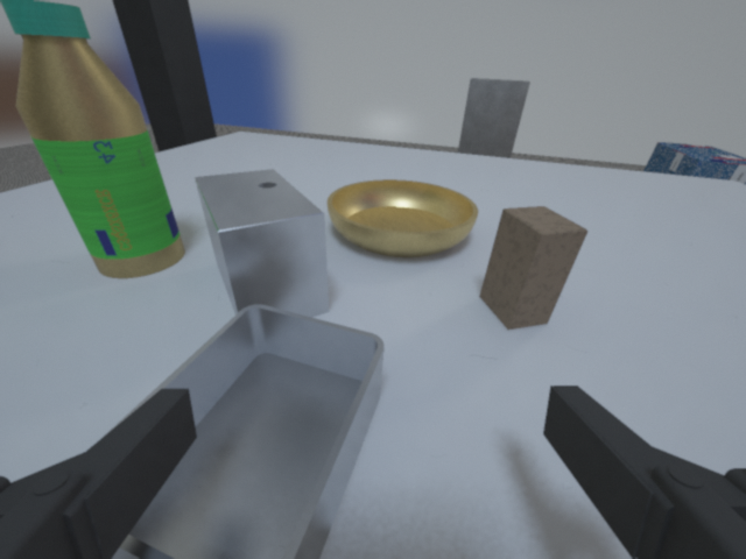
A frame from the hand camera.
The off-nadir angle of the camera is 57 degrees.
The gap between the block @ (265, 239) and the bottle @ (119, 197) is 29 mm.
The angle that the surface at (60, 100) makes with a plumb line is 27 degrees.
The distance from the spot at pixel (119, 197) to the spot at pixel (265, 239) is 111 mm.
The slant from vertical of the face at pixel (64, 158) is 0 degrees.
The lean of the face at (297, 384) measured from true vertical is 90 degrees.
